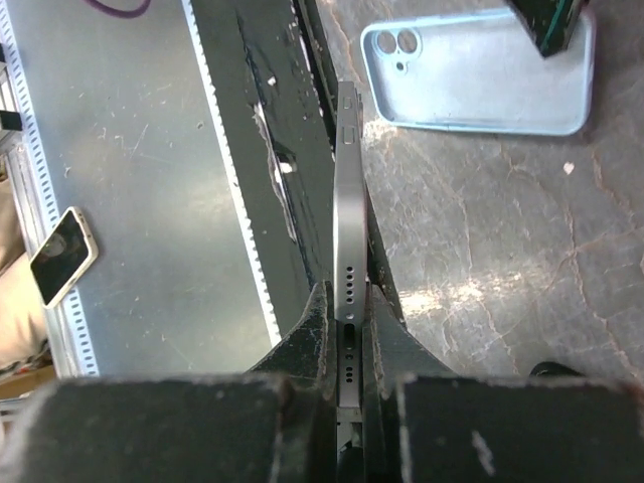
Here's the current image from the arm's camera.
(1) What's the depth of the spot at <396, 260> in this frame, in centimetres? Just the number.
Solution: 35.7
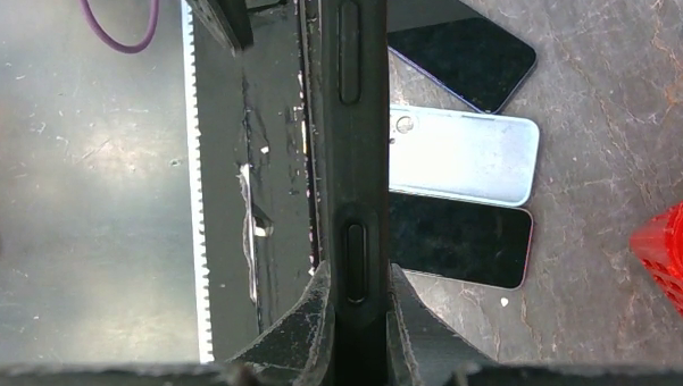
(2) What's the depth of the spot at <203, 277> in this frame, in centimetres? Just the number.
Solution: 50.0
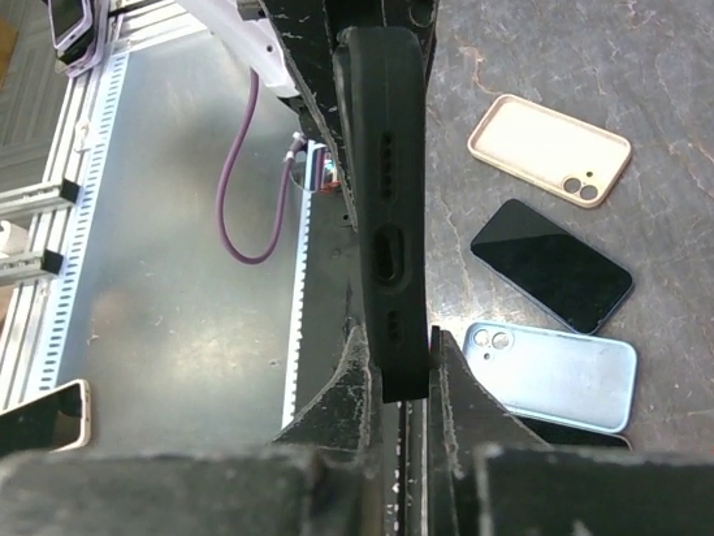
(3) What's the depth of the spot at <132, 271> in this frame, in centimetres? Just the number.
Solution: 74.6
